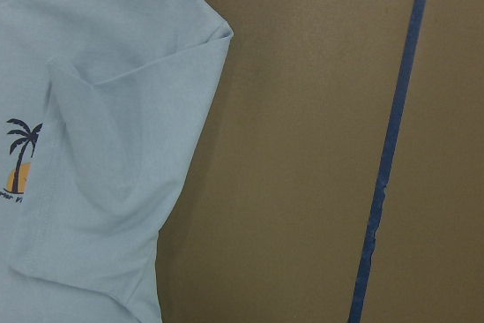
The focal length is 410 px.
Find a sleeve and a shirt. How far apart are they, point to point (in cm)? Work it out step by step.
Sleeve: at (117, 141), depth ≈ 33.0 cm
Shirt: at (84, 70), depth ≈ 33.2 cm
Gap in the image plane ≈ 6.5 cm
Depth gap = 33.2 - 33.0 = 0.2 cm
Straight-line distance = √(gap in the image plane² + depth gap²) = √(6.5² + 0.2²) = 6.5 cm
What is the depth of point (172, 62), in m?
0.328
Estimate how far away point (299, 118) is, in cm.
34.0
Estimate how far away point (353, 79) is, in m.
0.343
